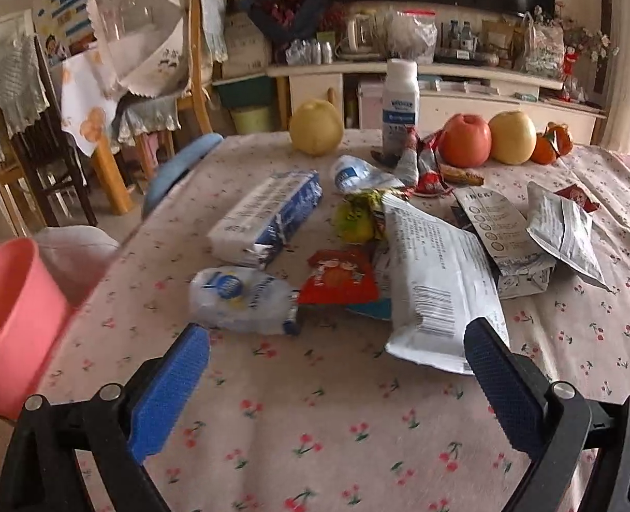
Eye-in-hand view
Depth reading at the spot at pixel column 371, row 319? (Unit: millimeters) Answer in a sentence. It's 232 mm away.
From the camera's viewpoint, is the spot at pixel column 551, row 78 closer in than the spot at pixel column 517, row 345? no
what is distance between the spot at pixel column 580, row 77 and the spot at pixel column 511, row 317
(Unit: millimeters) Tell me briefly. Close to 1865 mm.
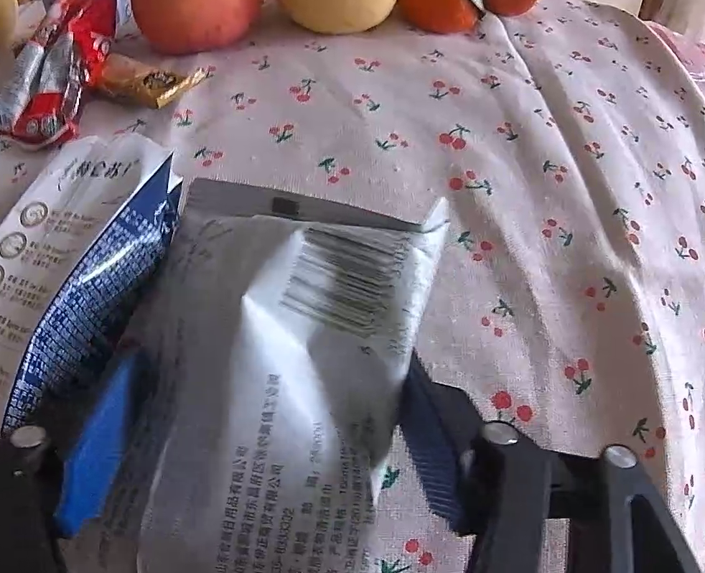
Depth reading at the spot at pixel column 230, row 349? (Unit: millimeters) Answer in a sentence. It's 94 mm away.
From the camera's viewpoint, is the spot at pixel column 477, row 435 closer in than the spot at pixel column 379, row 332? yes
what is distance between the spot at pixel column 532, row 230 and the spot at pixel column 64, row 306
(Unit: millimeters) Tell me briefly. Close to 164 mm.
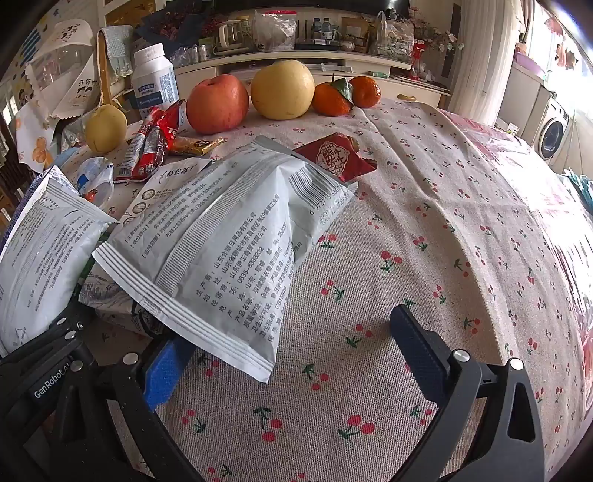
Depth reading at the spot at pixel column 307, row 369? (Unit: millimeters) Answer in a sentence. It's 103 mm away.
From the camera's viewpoint, is the spot at pixel column 406, row 205 closer in than the spot at pixel column 211, row 408? no
what is distance between the spot at pixel column 211, row 408 and the spot at pixel column 406, row 205
(Unit: millimeters) Tell me briefly. Close to 184 mm.
